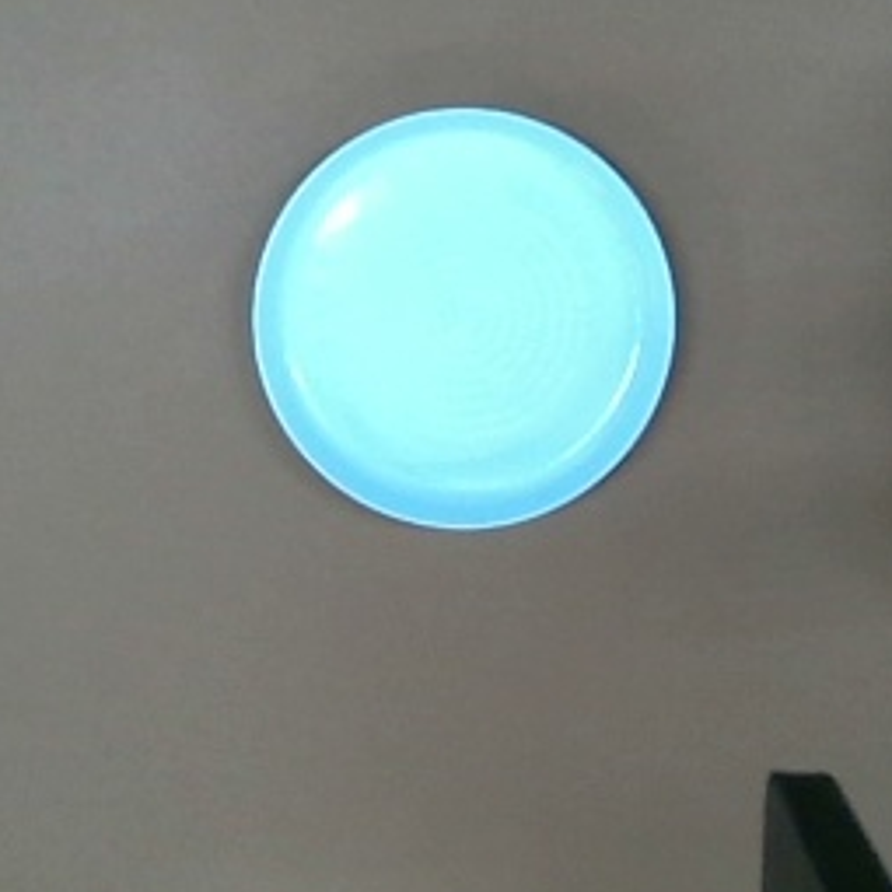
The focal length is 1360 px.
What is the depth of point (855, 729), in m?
0.624
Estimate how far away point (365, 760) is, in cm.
63.3
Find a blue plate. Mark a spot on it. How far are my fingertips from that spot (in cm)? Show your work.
Where the fingertips would meet: pixel (363, 849), depth ≈ 16.4 cm
Blue plate: pixel (463, 306), depth ≈ 60.8 cm
Ahead = object depth − fingertip depth = 60.8 − 16.4 = 44.4 cm
Right of the fingertips ≈ 1.7 cm
Down from the fingertips ≈ -7.6 cm
Total distance = √(ahead² + right² + down²) = √(44.4² + 1.7² + (-7.6)²) = 45.1 cm
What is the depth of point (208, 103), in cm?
61.0
